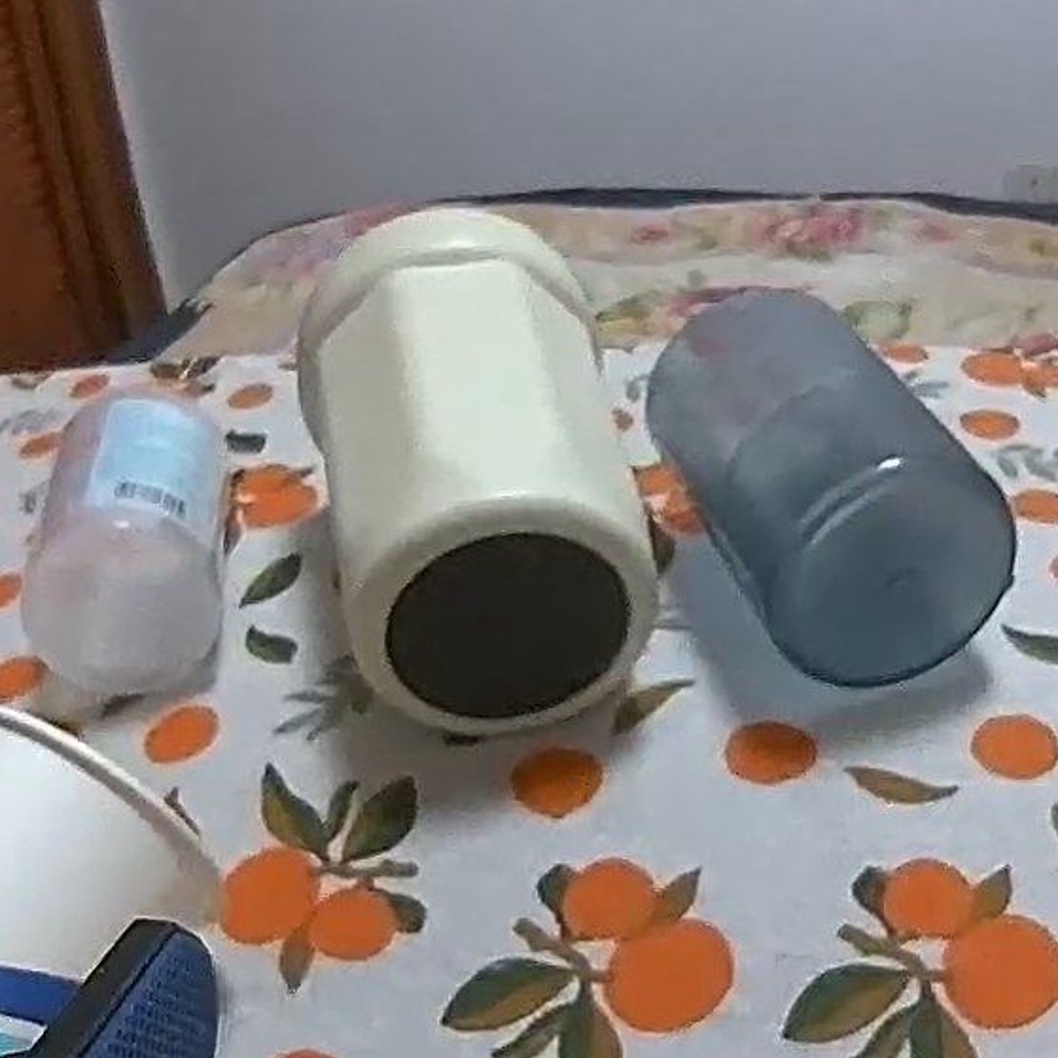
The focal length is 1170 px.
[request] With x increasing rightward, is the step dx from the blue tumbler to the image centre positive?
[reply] No.
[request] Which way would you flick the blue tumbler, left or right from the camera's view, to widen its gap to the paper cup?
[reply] Right.
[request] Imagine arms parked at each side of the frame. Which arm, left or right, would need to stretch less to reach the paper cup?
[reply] Left.
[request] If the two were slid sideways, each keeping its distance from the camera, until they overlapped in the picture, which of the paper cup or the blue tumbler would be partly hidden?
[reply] The blue tumbler.
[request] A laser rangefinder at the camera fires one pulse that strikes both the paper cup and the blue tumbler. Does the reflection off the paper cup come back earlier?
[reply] Yes.
